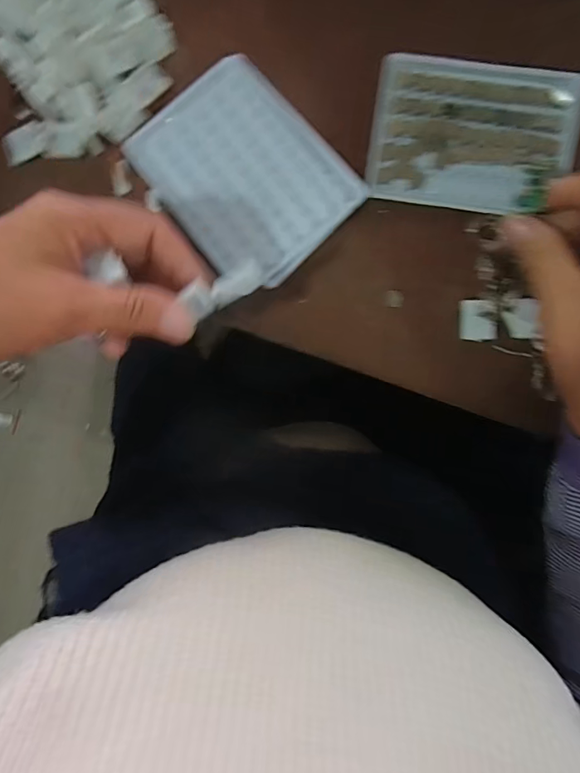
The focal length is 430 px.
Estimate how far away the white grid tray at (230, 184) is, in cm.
29.6
